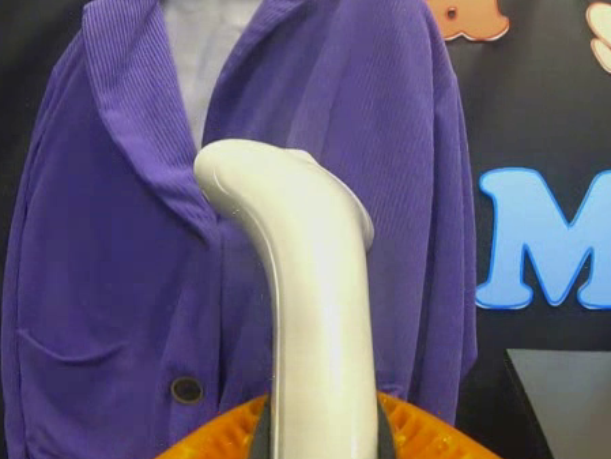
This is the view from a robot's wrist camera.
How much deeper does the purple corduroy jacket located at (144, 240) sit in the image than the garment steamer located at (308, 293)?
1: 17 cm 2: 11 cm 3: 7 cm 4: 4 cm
1

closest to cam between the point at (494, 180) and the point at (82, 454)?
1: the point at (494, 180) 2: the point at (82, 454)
2

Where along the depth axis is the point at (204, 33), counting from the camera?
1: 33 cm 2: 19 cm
1

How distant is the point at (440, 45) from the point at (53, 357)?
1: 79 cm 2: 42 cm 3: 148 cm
2

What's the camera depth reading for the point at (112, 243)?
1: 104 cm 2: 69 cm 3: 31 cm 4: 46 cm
3

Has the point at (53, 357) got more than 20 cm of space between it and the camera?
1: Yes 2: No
1

